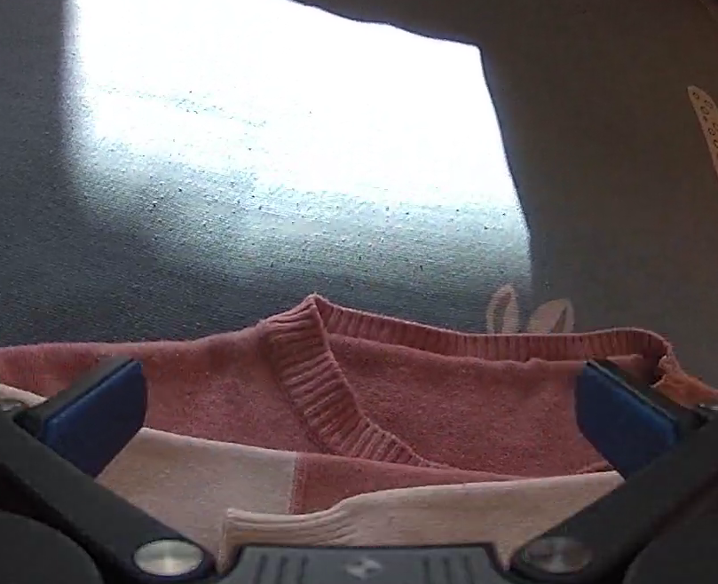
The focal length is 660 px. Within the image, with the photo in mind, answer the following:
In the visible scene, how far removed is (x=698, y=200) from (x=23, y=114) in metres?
0.441

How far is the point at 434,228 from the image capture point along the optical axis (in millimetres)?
351

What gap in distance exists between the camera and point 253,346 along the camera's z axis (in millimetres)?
286

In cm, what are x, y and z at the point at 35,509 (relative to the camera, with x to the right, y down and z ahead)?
(-4.0, 2.8, 7.2)

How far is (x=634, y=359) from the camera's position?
0.327 metres

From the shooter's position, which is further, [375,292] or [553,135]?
[553,135]

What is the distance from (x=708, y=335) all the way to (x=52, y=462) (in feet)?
1.272

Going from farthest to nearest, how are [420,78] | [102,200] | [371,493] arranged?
[420,78] > [102,200] > [371,493]

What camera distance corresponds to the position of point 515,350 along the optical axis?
0.324 m

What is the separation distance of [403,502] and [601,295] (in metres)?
0.176

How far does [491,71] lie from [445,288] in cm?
18.4

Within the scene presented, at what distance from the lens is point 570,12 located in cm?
50.7

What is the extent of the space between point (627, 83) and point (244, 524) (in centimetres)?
43.1

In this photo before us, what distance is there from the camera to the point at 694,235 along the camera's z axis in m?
0.410

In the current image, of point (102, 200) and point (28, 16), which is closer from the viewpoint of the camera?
point (102, 200)

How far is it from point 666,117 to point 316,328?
1.147ft

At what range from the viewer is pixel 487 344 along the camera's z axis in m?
0.323

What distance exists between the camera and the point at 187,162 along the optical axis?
32.6 cm

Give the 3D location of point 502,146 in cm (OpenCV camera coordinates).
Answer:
(8.9, -8.9, 39.6)

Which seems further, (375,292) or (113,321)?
(375,292)

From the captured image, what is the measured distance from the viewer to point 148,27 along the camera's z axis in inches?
14.18

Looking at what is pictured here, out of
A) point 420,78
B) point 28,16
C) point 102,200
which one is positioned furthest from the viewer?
point 420,78

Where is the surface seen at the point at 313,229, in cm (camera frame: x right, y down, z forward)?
(-2.3, -3.1, 32.9)
